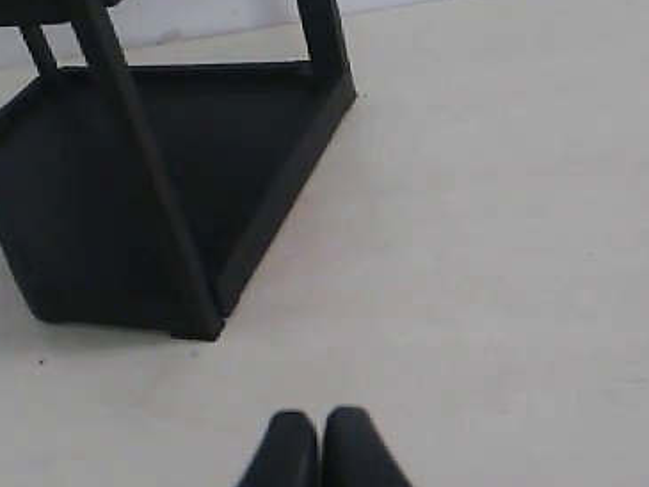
Operator: From the rack @ 141,198, how far is the surface at 219,326?
1) 2.8 inches 2) 5.4 inches
Robot: 1
Operator: Compute the norm of the vector from the surface at 525,480 to the surface at 585,68.
1) 44.8 inches 2) 6.1 inches 3) 11.9 inches 4) 23.1 inches
Robot: 3
Operator: Find the depth of the rack @ 141,198.
1) 29.5 inches 2) 14.8 inches 3) 7.4 inches
Robot: 2
